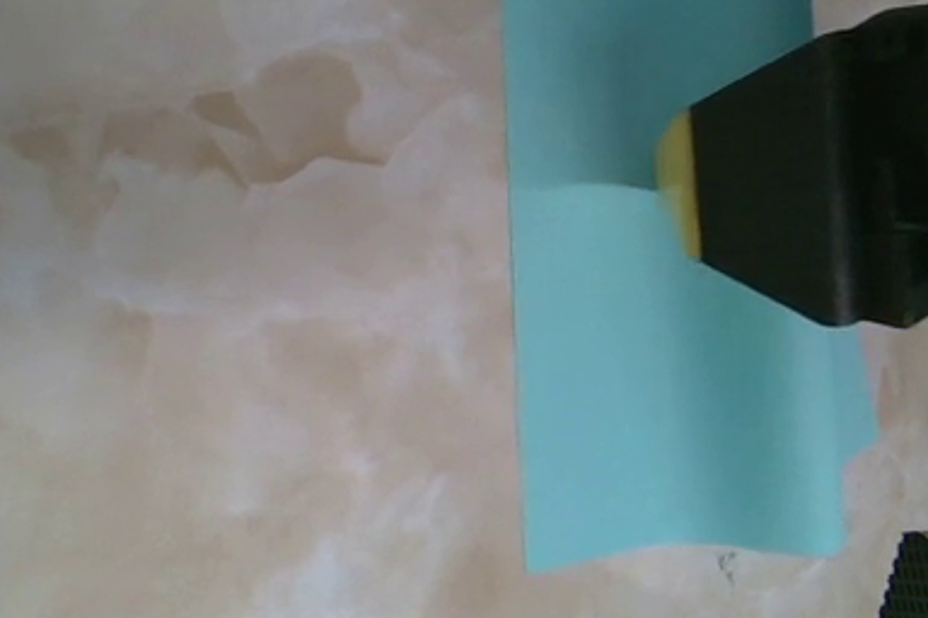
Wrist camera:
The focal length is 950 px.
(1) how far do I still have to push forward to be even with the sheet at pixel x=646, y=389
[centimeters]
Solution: It's 14.3 centimeters.
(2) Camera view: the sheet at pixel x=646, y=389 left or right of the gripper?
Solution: Right.
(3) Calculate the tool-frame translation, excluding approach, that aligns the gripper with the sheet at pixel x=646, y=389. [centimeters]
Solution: The gripper should go 6.1 centimeters to the right and 8.1 centimeters down.
